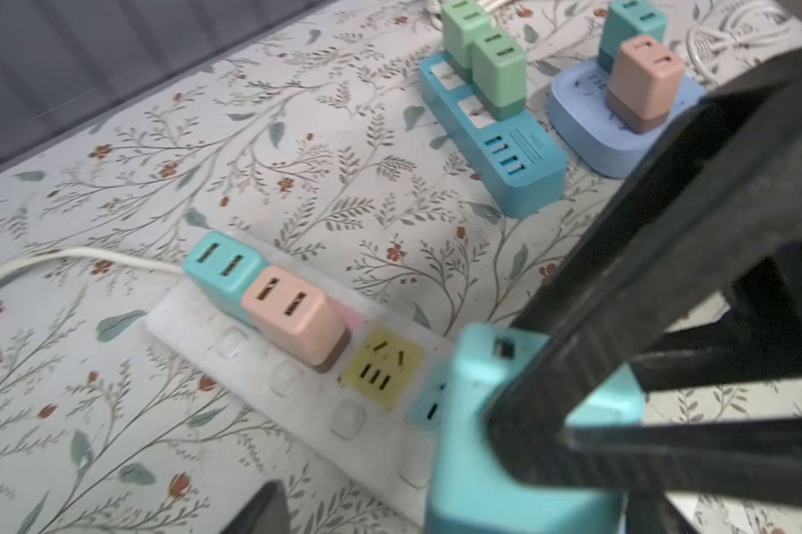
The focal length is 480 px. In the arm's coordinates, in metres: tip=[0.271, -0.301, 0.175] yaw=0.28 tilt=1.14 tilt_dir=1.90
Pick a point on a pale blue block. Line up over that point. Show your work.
Pale blue block: at (604, 143)
Going straight down, the gripper lands at: (451, 511)
Offset right in the picture: about 0.096 m
Offset up in the picture: about 0.233 m
Picture right, in the arm's axes = (cos(yaw), sin(yaw)) = (cos(0.28), sin(0.28)) = (0.961, 0.276)
Picture up, in the arm's axes = (-sin(yaw), cos(yaw)) = (-0.276, 0.961)
Move = offset right * picture right + offset up * picture up = 0.096 * (0.961, 0.276) + 0.233 * (-0.276, 0.961) = (0.028, 0.250) m
New position = tip + move = (0.271, -0.301) + (0.028, 0.250) = (0.299, -0.051) m
Distance to move = sqrt(0.028^2 + 0.250^2) = 0.252 m
Lined up already (within 0.02 m)? 0.252 >= 0.02, so no
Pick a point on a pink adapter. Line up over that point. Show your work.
Pink adapter: at (294, 318)
Going straight down, the gripper lands at: (451, 511)
Offset right in the picture: about -0.080 m
Offset up in the picture: about 0.092 m
Picture right, in the arm's axes = (cos(yaw), sin(yaw)) = (cos(0.28), sin(0.28)) = (0.961, 0.276)
Picture up, in the arm's axes = (-sin(yaw), cos(yaw)) = (-0.276, 0.961)
Move = offset right * picture right + offset up * picture up = -0.080 * (0.961, 0.276) + 0.092 * (-0.276, 0.961) = (-0.102, 0.066) m
New position = tip + move = (0.271, -0.301) + (-0.102, 0.066) = (0.169, -0.235) m
Distance to move = sqrt((-0.102)^2 + 0.066^2) = 0.121 m
Lined up already (within 0.02 m)? 0.121 >= 0.02, so no
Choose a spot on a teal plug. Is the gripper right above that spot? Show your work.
Teal plug: at (509, 509)
Going straight down, the gripper lands at: (451, 511)
Offset right in the picture: about 0.012 m
Offset up in the picture: about 0.001 m
Picture right, in the arm's axes = (cos(yaw), sin(yaw)) = (cos(0.28), sin(0.28)) = (0.961, 0.276)
Picture up, in the arm's axes = (-sin(yaw), cos(yaw)) = (-0.276, 0.961)
Move = offset right * picture right + offset up * picture up = 0.012 * (0.961, 0.276) + 0.001 * (-0.276, 0.961) = (0.011, 0.004) m
New position = tip + move = (0.271, -0.301) + (0.011, 0.004) = (0.282, -0.297) m
Distance to move = sqrt(0.011^2 + 0.004^2) = 0.012 m
Lined up (within 0.02 m)? 0.012 < 0.02, so yes
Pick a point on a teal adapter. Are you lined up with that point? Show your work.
Teal adapter: at (220, 266)
Going straight down, the gripper lands at: (451, 511)
Offset right in the picture: about -0.123 m
Offset up in the picture: about 0.121 m
Picture right, in the arm's axes = (cos(yaw), sin(yaw)) = (cos(0.28), sin(0.28)) = (0.961, 0.276)
Picture up, in the arm's axes = (-sin(yaw), cos(yaw)) = (-0.276, 0.961)
Move = offset right * picture right + offset up * picture up = -0.123 * (0.961, 0.276) + 0.121 * (-0.276, 0.961) = (-0.152, 0.082) m
New position = tip + move = (0.271, -0.301) + (-0.152, 0.082) = (0.119, -0.219) m
Distance to move = sqrt((-0.152)^2 + 0.082^2) = 0.173 m
Lined up (within 0.02 m)? 0.173 >= 0.02, so no
